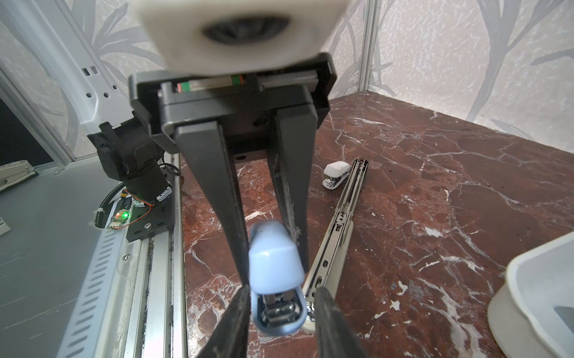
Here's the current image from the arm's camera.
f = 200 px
[request] Of the two, point (281, 330) and point (308, 331), which is closest to the camera?
(A) point (308, 331)
(B) point (281, 330)
[reply] (B) point (281, 330)
[request] Camera distance of point (152, 345)?
(A) 155 mm
(B) 305 mm
(C) 217 mm
[reply] (C) 217 mm
[request] quick check: point (377, 292) or point (143, 212) closer to cam?
(A) point (377, 292)
(B) point (143, 212)
[reply] (A) point (377, 292)
[request] Where along the depth axis is point (172, 325), counting from the camera?
(A) 377 mm
(B) 234 mm
[reply] (B) 234 mm
[request] How far away from the viewer does point (47, 116) sit?
(A) 519 mm
(B) 157 mm
(C) 86 mm
(D) 285 mm
[reply] (A) 519 mm
[request] What is the direct line distance between point (47, 116) and point (143, 212)?
(A) 722 mm
(B) 438 mm
[reply] (B) 438 mm
